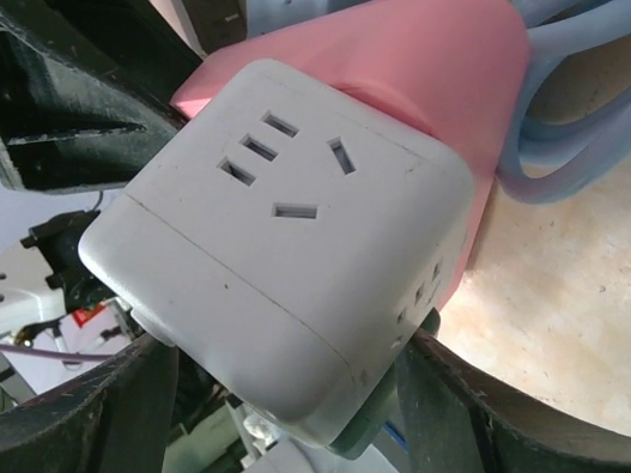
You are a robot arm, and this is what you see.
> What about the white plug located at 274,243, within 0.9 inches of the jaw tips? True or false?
false
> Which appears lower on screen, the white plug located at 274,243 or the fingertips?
the fingertips
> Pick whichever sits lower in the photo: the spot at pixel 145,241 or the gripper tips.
the gripper tips
